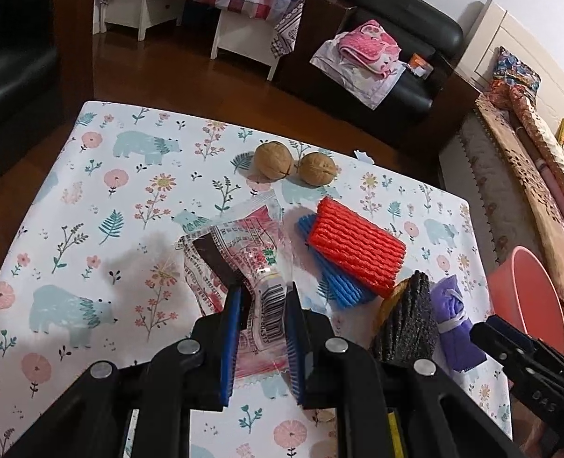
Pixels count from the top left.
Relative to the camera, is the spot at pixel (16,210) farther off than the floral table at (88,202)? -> yes
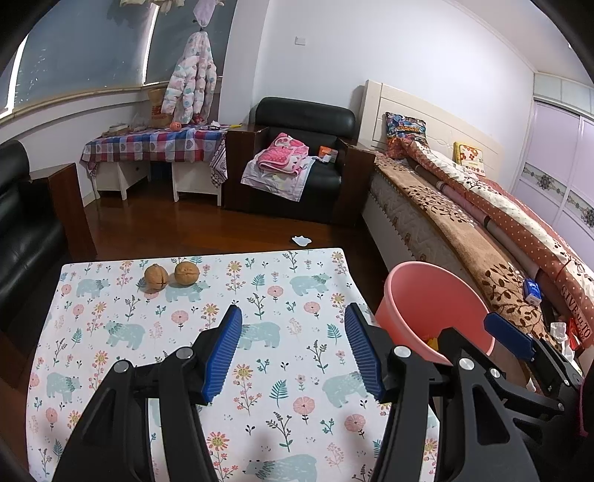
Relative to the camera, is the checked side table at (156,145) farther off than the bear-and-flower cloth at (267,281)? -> yes
